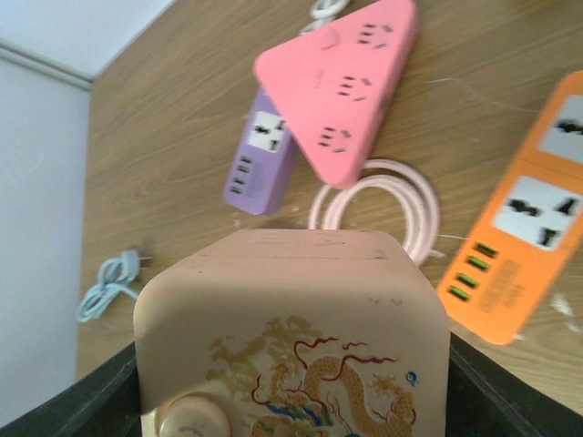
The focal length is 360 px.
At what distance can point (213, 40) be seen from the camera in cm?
47.5

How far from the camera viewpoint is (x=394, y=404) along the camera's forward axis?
63mm

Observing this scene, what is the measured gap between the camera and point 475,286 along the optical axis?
21.3cm

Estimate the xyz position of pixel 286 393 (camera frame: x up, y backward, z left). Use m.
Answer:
(-0.031, -0.064, 0.001)

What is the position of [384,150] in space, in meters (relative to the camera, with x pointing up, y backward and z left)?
(0.058, -0.297, -0.077)

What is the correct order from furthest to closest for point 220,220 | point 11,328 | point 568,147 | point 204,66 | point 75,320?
1. point 75,320
2. point 11,328
3. point 204,66
4. point 220,220
5. point 568,147

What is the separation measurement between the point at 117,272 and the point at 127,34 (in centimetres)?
44.3

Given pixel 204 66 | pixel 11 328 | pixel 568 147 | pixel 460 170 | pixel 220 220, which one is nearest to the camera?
pixel 568 147

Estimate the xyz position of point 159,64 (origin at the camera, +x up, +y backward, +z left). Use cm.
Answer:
(24.7, -56.1, 21.1)

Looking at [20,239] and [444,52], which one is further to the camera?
[20,239]

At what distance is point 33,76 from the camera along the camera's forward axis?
0.700 m

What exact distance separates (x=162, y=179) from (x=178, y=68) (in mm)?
168

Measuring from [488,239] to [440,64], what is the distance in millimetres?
148

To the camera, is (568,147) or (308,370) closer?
(308,370)

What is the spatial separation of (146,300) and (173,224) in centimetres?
43.4

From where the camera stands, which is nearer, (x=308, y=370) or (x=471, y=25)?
(x=308, y=370)

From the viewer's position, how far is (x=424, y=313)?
0.061 metres

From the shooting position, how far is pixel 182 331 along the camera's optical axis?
66 millimetres

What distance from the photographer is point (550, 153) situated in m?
0.198

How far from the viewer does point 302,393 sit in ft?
0.209

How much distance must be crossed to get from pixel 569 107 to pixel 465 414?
7.98 inches

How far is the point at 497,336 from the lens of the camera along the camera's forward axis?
0.665ft

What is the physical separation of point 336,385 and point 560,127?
21.0 cm
